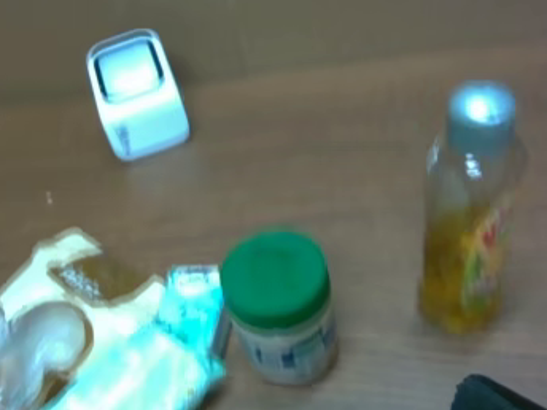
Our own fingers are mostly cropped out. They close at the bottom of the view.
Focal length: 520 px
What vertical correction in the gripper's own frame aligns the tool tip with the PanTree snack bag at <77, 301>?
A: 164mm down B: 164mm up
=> A
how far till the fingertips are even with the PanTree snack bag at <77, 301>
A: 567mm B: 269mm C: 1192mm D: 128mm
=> B
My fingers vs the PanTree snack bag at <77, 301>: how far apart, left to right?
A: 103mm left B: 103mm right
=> A
